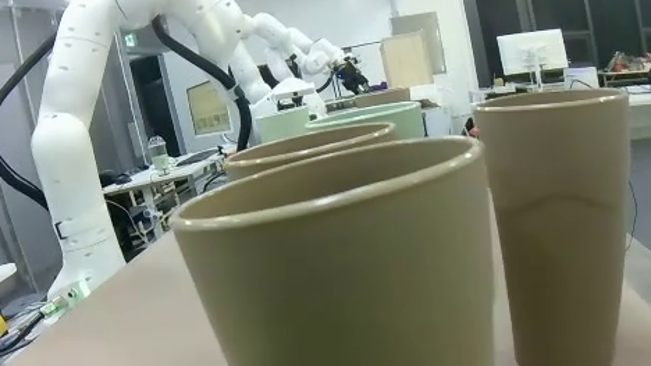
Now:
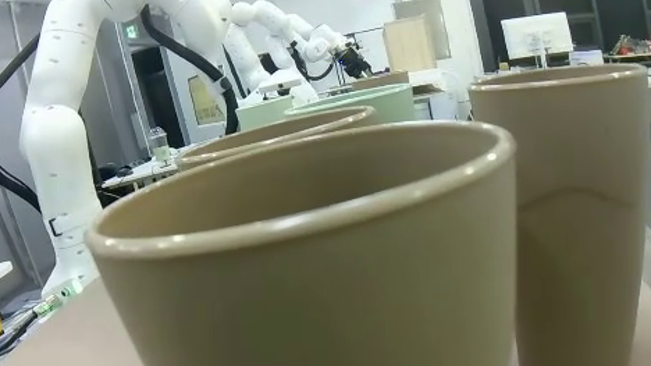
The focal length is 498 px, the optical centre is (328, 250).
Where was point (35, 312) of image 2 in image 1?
[42, 312]
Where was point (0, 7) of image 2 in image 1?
[1, 12]
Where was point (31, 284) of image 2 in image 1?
[26, 288]
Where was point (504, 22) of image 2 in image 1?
[500, 39]
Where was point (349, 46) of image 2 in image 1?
[348, 60]
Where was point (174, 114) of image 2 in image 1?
[170, 123]
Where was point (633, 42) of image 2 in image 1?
[627, 59]
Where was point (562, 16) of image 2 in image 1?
[557, 32]
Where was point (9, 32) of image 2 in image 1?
[9, 37]
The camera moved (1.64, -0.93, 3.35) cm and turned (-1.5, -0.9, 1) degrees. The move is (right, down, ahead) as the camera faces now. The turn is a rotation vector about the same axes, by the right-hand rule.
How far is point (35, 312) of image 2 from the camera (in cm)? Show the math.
In image 1: (42, 312)
Lens distortion: too large to triangulate
Estimated depth ≈ 80.4 cm
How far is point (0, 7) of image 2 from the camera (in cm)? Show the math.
In image 1: (1, 12)
Lens distortion: too large to triangulate
Estimated depth ≈ 331.0 cm
